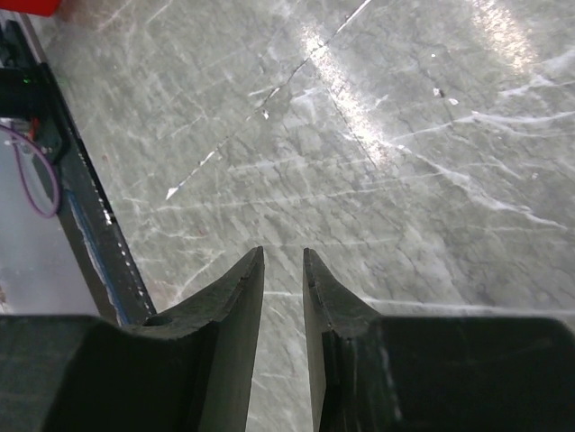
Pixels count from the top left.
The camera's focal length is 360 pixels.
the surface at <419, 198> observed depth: 0.209 m
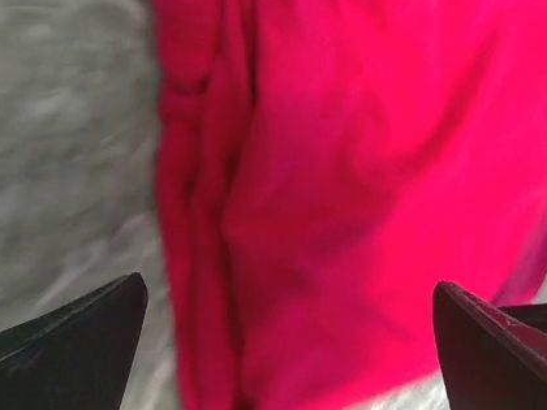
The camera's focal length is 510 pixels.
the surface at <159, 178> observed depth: 0.164 m
